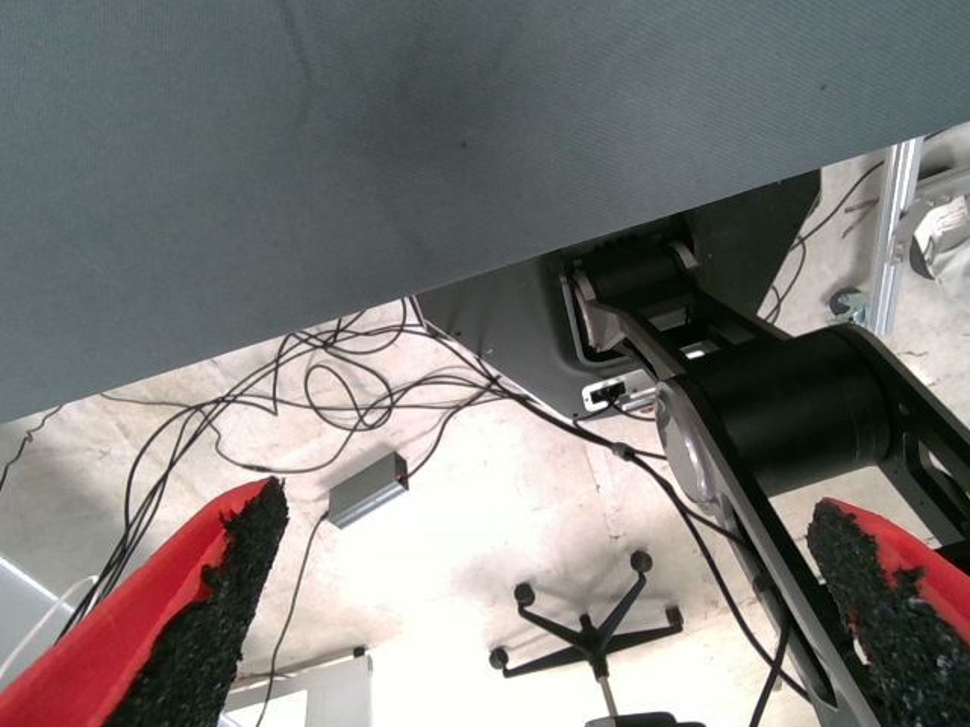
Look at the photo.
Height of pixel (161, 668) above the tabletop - 133 mm
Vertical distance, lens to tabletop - 170 mm
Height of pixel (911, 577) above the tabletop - 136 mm
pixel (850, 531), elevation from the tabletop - 125 mm
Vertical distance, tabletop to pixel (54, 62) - 0 mm
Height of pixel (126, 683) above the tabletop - 135 mm
